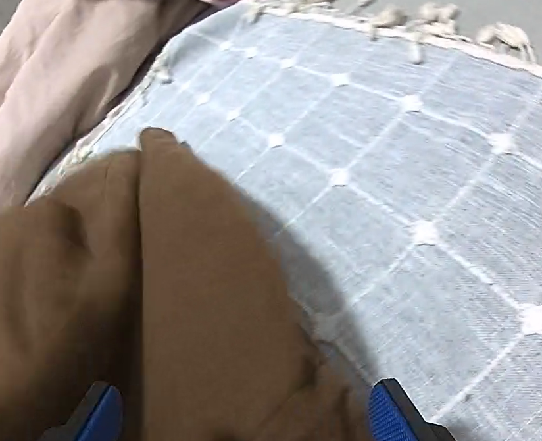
Point to a cream fringe, then give the depth in meters. Don't guess: give "unknown" if it isn't shown.
Answer: [509, 41], 0.23 m
Point to the pale blue blanket, then give the depth in meters. Don't guess: give "unknown" if it isn't shown.
Answer: [509, 245], 0.17 m
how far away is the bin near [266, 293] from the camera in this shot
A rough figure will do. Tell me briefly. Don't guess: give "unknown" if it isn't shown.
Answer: unknown
